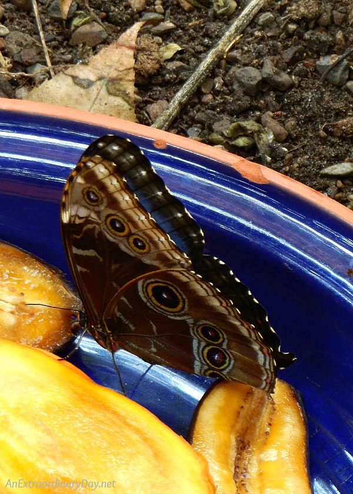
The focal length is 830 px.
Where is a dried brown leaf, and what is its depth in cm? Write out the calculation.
Pixel: (97, 80)
Edge pixels: (26, 98), (133, 64)
Apparent span = √((133 − 26)² + (98 − 64)²) = 112 px
Physical span ≈ 5.1 cm
Distance from the camera = focal length × physical span ÷ apparent span = 830 × 5.1 ÷ 112 = 37.8 cm
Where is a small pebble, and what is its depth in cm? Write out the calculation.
Pixel: (88, 35)
Edge pixels: (70, 39), (106, 31)
Apparent span = √((106 − 70)² + (39 − 31)²) = 37 px
Physical span ≈ 1.9 cm
Distance from the camera = focal length × physical span ÷ apparent span = 830 × 1.9 ÷ 37 = 42.6 cm
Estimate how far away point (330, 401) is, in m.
0.321
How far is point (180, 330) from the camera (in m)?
0.308
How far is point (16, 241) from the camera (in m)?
0.346
